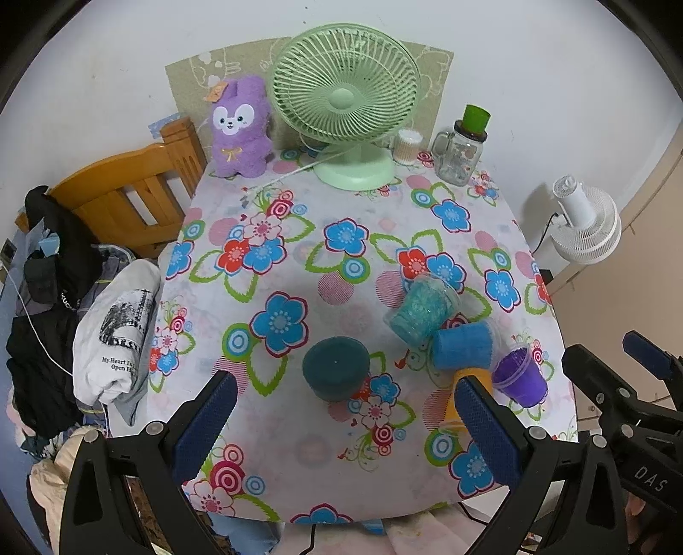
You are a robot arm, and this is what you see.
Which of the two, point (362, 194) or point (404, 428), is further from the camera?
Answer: point (362, 194)
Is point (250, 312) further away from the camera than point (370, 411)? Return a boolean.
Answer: true
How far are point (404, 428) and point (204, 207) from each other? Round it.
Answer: approximately 53 cm
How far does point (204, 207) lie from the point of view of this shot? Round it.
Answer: approximately 46 cm
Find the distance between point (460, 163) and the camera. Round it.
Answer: approximately 46 cm
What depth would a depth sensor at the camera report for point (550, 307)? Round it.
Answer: approximately 39 cm
